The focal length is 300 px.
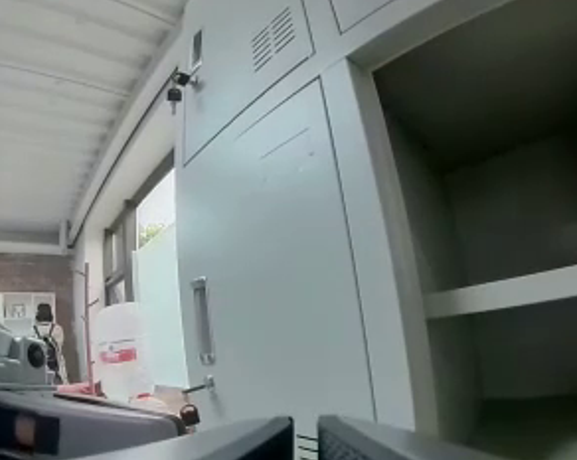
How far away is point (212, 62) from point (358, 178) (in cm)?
35.3

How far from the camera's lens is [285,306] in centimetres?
26.0

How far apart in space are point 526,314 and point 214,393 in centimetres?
52.3

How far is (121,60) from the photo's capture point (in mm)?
1874

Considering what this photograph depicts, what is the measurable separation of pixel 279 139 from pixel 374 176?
119 mm

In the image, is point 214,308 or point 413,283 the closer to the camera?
point 413,283

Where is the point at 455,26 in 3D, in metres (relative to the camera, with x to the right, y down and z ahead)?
(0.142, -0.184, 0.221)

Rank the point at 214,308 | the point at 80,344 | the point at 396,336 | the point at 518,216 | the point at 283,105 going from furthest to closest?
the point at 80,344 → the point at 518,216 → the point at 214,308 → the point at 283,105 → the point at 396,336

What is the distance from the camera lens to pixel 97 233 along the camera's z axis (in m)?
3.640

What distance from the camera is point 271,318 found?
270 mm

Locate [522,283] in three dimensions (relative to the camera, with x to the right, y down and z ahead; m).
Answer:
(0.165, 0.033, 0.174)

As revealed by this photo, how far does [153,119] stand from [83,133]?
952 mm

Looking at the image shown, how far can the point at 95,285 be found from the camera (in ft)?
11.369

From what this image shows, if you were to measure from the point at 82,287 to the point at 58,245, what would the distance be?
0.855m

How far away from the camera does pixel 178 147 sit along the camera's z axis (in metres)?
0.476

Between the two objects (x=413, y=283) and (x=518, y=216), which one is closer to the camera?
(x=413, y=283)

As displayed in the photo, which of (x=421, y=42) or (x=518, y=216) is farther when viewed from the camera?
(x=518, y=216)

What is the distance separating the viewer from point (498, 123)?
0.396m

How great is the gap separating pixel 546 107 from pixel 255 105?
413 mm

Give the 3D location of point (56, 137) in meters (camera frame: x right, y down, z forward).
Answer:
(-2.122, -0.915, 2.369)

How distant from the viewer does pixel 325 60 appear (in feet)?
0.880

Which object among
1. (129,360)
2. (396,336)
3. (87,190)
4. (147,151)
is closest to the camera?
(396,336)

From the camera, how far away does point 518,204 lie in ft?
1.498
